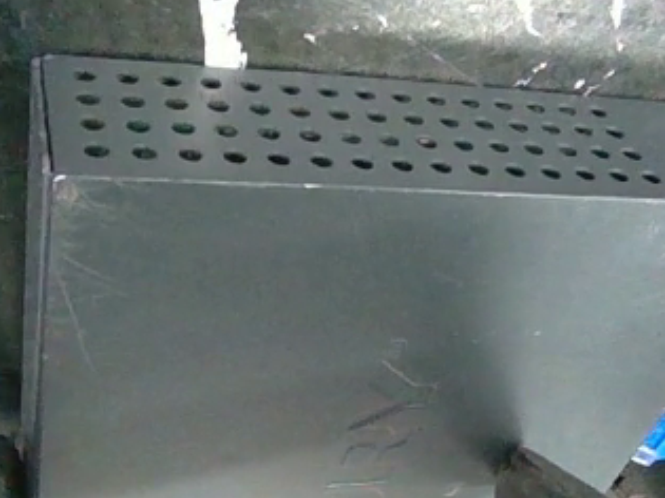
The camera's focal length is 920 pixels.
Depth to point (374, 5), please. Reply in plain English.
Point (374, 5) lies at roughly 116 millimeters from the camera.
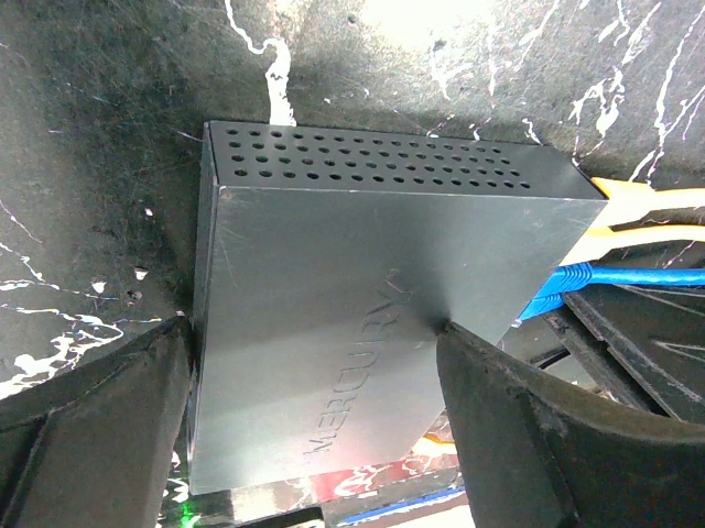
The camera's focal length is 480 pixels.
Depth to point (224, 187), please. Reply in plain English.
Point (224, 187) lies at roughly 89 millimeters from the camera.
